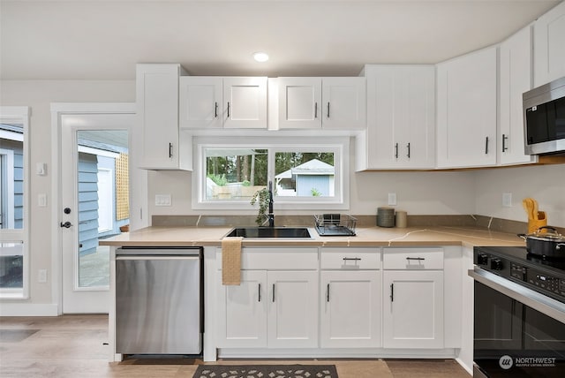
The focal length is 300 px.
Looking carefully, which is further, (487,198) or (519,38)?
(487,198)

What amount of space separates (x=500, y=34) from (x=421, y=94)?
63 centimetres

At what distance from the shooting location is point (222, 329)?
222cm

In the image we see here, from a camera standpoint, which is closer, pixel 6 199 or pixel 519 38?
pixel 519 38

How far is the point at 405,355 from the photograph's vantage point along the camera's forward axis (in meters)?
2.28

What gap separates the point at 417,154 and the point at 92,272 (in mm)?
3346

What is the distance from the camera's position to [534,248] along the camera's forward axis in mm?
1671

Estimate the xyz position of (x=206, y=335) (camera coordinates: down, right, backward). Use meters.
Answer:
(1.08, -0.56, -2.24)

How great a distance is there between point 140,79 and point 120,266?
1536 mm

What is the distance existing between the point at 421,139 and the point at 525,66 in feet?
2.66

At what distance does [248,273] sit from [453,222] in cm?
204

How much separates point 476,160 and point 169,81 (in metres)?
2.54

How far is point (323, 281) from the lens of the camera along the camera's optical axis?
2.22m

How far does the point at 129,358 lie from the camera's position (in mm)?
2293

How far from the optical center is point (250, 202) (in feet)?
9.77

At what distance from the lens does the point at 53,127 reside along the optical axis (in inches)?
119

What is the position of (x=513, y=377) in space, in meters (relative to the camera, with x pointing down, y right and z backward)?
(0.98, 1.20, -1.58)

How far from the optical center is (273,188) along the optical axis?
300 cm

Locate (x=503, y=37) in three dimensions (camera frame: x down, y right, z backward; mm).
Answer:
(-1076, 1572, -2150)

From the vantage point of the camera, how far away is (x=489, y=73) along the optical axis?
7.29 ft

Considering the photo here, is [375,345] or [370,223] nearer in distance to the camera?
[375,345]
